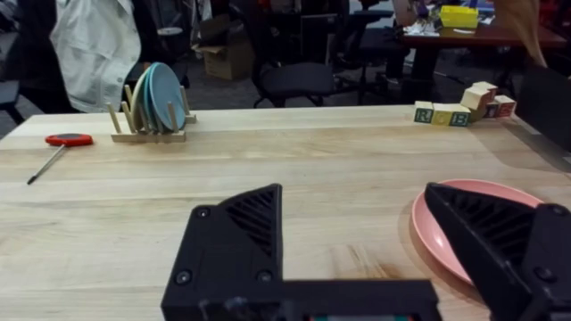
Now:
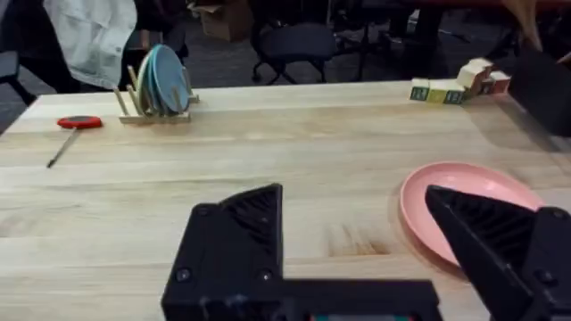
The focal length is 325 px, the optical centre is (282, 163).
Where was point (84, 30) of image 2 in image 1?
[87, 61]
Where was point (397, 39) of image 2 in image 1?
[394, 80]
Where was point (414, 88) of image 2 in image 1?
[418, 110]
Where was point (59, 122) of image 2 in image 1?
[47, 139]
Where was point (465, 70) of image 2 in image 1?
[469, 92]
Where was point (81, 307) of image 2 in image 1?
out of view
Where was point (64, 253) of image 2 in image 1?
[31, 275]
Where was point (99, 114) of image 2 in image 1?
[90, 132]
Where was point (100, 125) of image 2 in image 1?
[90, 143]
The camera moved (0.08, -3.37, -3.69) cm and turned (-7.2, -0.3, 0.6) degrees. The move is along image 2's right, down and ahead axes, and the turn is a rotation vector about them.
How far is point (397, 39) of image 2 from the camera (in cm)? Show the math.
Same point in image 1: (394, 80)
Lens distortion: small
With the camera's turn undone = (394, 80) rotated by (7.2, 0.3, -0.6) degrees = (400, 33)
Disparity in y = 33 - 39 = -6 px, too small to triangulate
Depth: about 225.0 cm
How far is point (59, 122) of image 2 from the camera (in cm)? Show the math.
Same point in image 1: (47, 139)
Lens distortion: small
With the camera's turn undone = (47, 139) rotated by (7.2, 0.3, -0.6) degrees = (45, 100)
Disparity in y = 100 - 122 = -22 px
Pixels from centre = 100 - 163 = -63 px
Depth = (focal length * move down - pixels from centre * move ahead) / disparity = (325 * (-3.37) - (-63) * (-3.69)) / (-22) = (-1095.25 - 232.47) / (-22) = -1327.72 / (-22) = 60.4 cm
